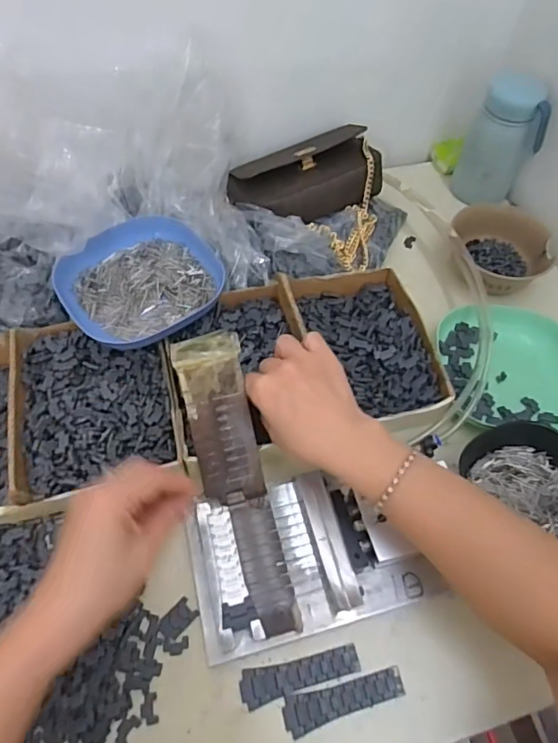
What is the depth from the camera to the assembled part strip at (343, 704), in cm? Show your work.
Opposite edges: (283, 721), (399, 672)
Physical size parallel to the image plane: about 8.9 cm
Size in the image = sqrt((399 - 283)^2 + (721 - 672)^2) = 126 px
Focal length: about 520 px
Distance from the camera = focal length * physical size / size in the image = 520 * 8.9 / 126 = 36.7 cm
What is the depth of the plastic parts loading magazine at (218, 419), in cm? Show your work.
Opposite edges: (200, 336), (241, 503)
Physical size parallel to the image plane: about 14.0 cm
Size in the image = sqrt((241 - 200)^2 + (503 - 336)^2) = 172 px
Distance from the camera = focal length * physical size / size in the image = 520 * 14.0 / 172 = 42.3 cm
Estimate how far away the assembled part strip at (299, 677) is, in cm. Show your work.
Opposite edges: (239, 693), (356, 650)
Physical size parallel to the image plane: about 8.9 cm
Size in the image = sqrt((356 - 239)^2 + (693 - 650)^2) = 125 px
Distance from the camera = focal length * physical size / size in the image = 520 * 8.9 / 125 = 37.0 cm
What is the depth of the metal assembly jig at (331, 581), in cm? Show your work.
Opposite edges: (204, 646), (439, 576)
Physical size parallel to the image plane: about 19.3 cm
Size in the image = sqrt((439 - 204)^2 + (646 - 576)^2) = 245 px
Distance from the camera = focal length * physical size / size in the image = 520 * 19.3 / 245 = 41.0 cm
